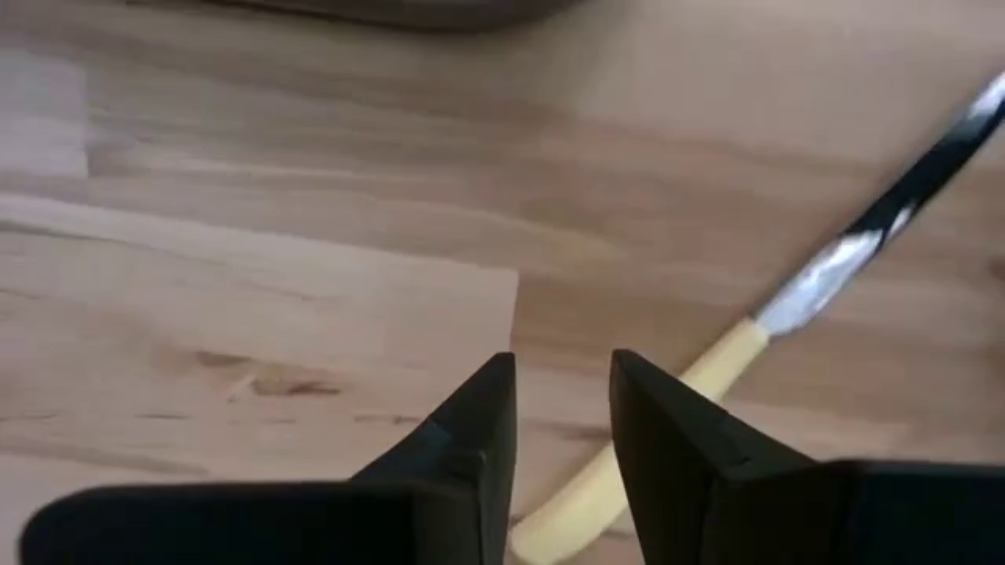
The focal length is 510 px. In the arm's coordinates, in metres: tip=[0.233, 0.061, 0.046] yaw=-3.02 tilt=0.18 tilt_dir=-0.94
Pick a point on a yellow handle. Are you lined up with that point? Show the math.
Yellow handle: pixel (588, 504)
Where the gripper would land: (557, 302)
Error right in the image ≈ 0.012 m
Error up in the image ≈ -0.069 m
Image right, in the arm's axes = (cos(yaw), sin(yaw)) = (cos(-3.02), sin(-3.02)) = (-0.993, -0.121)
Image up, in the arm's axes = (-sin(yaw), cos(yaw)) = (0.121, -0.993)
Move = error right × image right + error up × image up = 0.012 × (-0.993, -0.121) + (-0.069) × (0.121, -0.993) = (-0.020, 0.067) m
Target = tip + move = (0.233, 0.061) + (-0.020, 0.067) = (0.213, 0.128) m
Distance to move = √((-0.020)² + 0.067²) = 0.070 m
Lined up (within 0.02 m)? 0.070 ≥ 0.02, so no
